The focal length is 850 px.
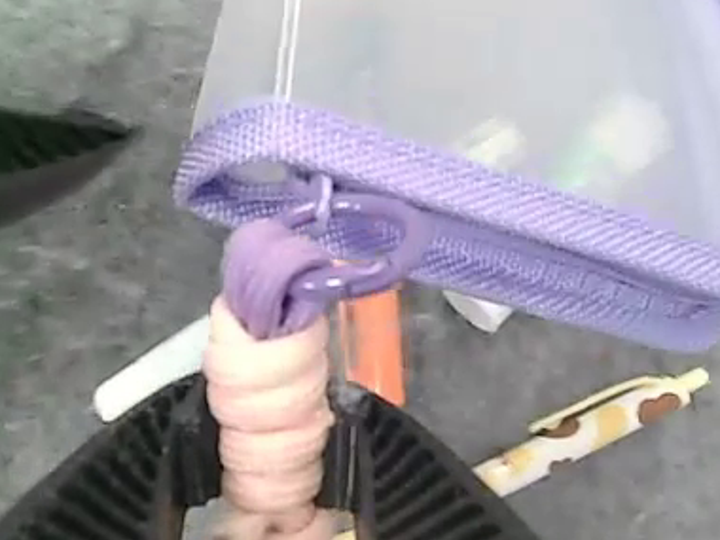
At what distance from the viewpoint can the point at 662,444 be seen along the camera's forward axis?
0.266 metres

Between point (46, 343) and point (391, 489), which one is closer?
point (391, 489)

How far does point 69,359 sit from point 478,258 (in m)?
0.122

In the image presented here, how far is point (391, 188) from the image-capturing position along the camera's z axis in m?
0.138

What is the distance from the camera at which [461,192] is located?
0.469ft

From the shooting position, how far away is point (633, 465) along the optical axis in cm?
26.3

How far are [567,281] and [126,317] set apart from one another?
12.2cm

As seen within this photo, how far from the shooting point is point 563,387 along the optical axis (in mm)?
259

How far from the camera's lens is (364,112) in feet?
0.490

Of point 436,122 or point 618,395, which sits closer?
point 436,122

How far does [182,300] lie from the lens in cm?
23.3

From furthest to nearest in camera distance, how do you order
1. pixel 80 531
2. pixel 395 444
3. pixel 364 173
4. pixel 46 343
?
pixel 46 343 > pixel 364 173 > pixel 395 444 > pixel 80 531

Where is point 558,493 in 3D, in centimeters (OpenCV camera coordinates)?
(5.8, 6.6, 25.5)

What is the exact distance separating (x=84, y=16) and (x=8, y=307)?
83mm

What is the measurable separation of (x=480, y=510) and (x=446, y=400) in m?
0.147

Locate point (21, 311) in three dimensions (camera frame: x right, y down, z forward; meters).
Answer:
(-0.089, 0.011, 0.223)

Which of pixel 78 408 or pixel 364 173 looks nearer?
pixel 364 173

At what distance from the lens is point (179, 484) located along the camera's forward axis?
113mm

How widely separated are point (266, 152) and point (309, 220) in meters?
0.013

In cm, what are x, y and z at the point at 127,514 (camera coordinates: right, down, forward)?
(-2.7, 2.9, 10.0)

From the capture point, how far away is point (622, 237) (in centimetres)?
15.2

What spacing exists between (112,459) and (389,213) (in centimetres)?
5.8

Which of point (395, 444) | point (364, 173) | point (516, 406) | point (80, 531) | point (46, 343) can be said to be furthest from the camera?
point (516, 406)
